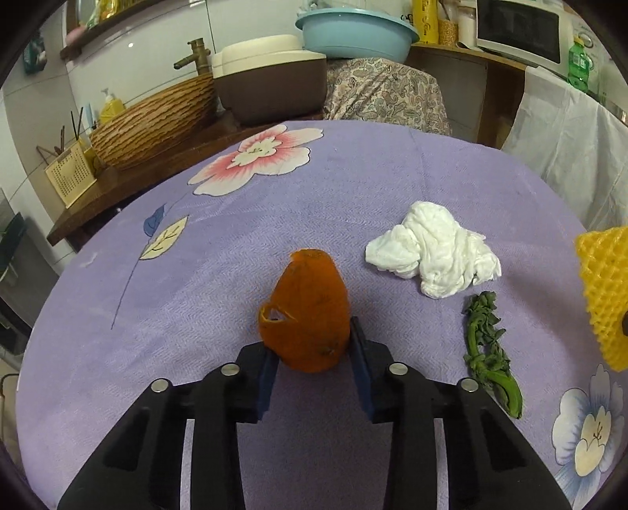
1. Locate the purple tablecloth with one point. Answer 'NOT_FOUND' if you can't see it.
(353, 177)
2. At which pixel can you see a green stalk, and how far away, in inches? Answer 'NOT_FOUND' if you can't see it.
(491, 349), 4 inches
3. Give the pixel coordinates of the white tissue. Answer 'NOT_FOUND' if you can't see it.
(432, 255)
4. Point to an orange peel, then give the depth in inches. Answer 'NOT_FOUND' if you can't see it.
(306, 310), 4 inches
